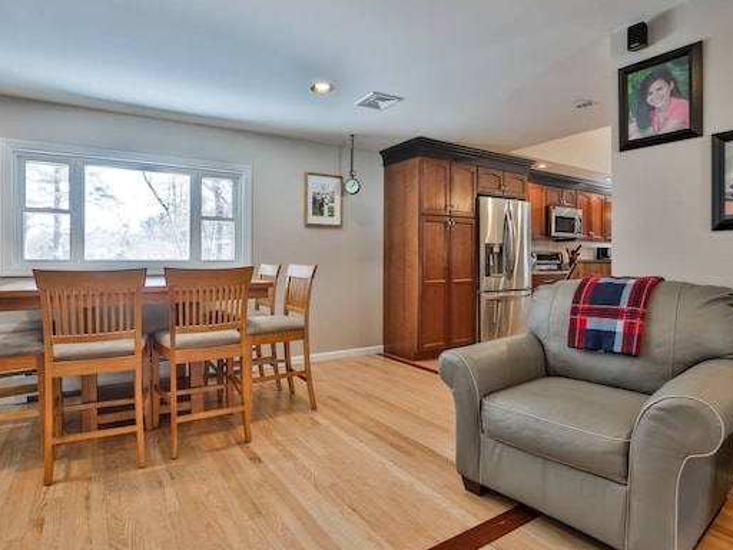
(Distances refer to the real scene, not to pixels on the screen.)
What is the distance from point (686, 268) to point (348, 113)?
2515 millimetres

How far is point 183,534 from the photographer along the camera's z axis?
63.5 inches

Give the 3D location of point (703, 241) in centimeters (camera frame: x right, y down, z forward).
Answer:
(160, -16, 210)

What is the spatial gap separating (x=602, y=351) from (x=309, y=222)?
9.70 feet

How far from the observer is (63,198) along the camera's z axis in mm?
3184

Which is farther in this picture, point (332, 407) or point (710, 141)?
point (332, 407)

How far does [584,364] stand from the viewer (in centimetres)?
207

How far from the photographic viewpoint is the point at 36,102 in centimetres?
303

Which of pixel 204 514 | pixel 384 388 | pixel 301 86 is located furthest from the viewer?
pixel 384 388

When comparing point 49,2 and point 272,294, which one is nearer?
point 49,2

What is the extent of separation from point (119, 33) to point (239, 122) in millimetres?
1515

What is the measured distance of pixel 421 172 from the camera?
14.1 feet

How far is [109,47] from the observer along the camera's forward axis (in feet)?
7.50

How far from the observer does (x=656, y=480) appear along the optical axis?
139 centimetres

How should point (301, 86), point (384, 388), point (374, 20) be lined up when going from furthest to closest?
point (384, 388) → point (301, 86) → point (374, 20)

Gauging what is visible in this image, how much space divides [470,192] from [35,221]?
4.08 meters

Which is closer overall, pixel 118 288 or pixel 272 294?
pixel 118 288

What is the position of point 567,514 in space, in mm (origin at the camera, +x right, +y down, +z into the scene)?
(744, 894, 1623)

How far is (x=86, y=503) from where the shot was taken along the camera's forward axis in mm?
1790

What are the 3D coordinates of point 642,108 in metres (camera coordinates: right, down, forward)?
(1.43, -0.87, 2.27)

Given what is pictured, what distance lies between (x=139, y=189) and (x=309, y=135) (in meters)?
1.63

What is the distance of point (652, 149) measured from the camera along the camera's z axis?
7.41 ft

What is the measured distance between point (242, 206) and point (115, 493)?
2.63m
